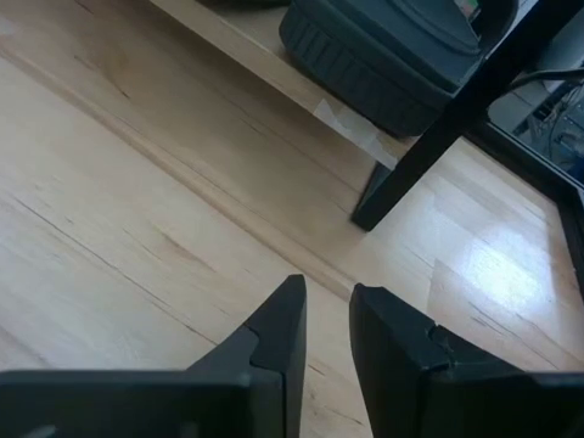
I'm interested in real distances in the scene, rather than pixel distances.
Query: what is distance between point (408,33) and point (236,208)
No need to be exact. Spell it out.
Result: nine centimetres
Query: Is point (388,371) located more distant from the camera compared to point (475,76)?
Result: no
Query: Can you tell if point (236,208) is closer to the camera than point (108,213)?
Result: no
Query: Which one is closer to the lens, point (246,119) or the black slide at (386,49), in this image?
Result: the black slide at (386,49)
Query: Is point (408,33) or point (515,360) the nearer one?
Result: point (408,33)
